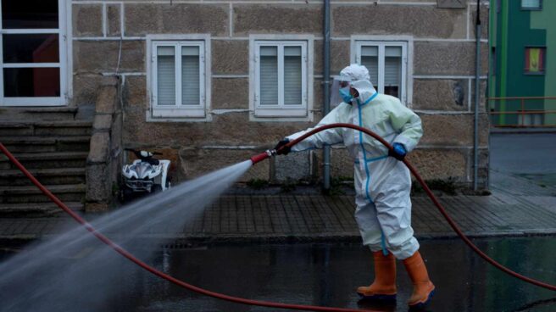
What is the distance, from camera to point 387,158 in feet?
22.2

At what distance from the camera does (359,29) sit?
503 inches

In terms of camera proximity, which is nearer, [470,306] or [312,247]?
[470,306]

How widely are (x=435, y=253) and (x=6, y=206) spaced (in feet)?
17.7

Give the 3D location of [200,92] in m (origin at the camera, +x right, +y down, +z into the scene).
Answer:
(-1.16, -0.95, 12.78)

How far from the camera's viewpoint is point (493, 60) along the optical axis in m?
38.0

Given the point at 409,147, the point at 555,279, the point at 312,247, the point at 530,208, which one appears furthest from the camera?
the point at 530,208

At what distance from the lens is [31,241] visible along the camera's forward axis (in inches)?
378

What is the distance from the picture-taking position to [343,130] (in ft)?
23.1

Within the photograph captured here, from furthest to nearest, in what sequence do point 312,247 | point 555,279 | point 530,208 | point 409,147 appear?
1. point 530,208
2. point 312,247
3. point 555,279
4. point 409,147

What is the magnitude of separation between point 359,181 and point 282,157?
19.2 feet

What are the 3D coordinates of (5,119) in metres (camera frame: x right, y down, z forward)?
(-3.98, -0.53, 12.45)

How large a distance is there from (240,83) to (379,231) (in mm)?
6288

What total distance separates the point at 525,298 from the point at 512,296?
13 cm

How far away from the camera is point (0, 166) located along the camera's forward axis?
456 inches

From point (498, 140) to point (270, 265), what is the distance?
19683 mm

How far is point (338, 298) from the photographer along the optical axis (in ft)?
23.4

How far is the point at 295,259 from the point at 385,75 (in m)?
4.98

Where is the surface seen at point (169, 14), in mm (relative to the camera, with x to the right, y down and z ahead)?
(-1600, -2090, 12633)

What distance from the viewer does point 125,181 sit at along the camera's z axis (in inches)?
462

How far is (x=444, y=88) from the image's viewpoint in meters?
12.9

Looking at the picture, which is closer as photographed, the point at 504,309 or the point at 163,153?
the point at 504,309
